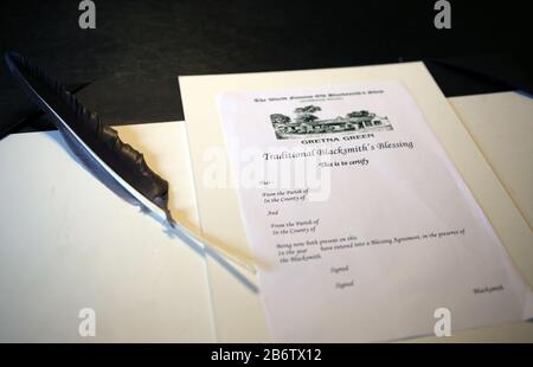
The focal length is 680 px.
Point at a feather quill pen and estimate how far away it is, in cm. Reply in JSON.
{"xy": [106, 152], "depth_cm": 62.8}
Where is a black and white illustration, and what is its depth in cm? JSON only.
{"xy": [326, 124], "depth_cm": 67.8}
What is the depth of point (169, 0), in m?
0.833
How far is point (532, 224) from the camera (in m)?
0.628
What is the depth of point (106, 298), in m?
0.565
